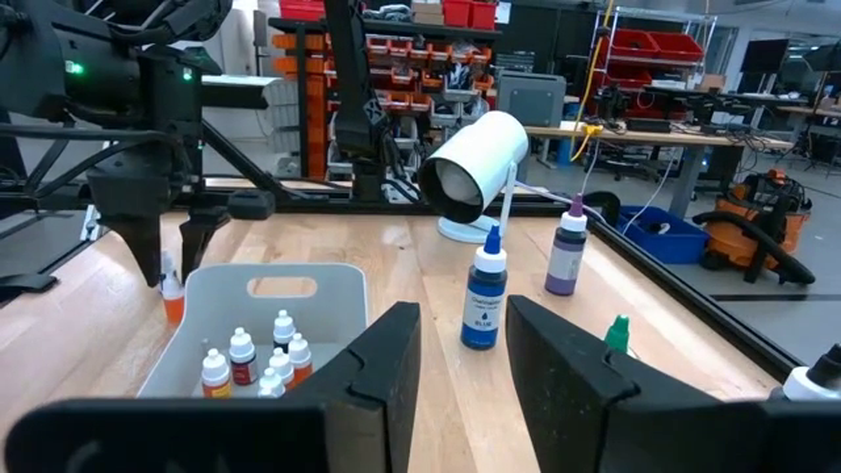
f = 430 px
Prompt: Would pushing the white lamp toward the gripper mean moving it leftward in the camera's view?
(A) yes
(B) no
Response: A

Prompt: From the camera's point of view, which way should the gripper move to reach the bottle at pixel (489, 275), right or left?
(A) left
(B) right
Response: B

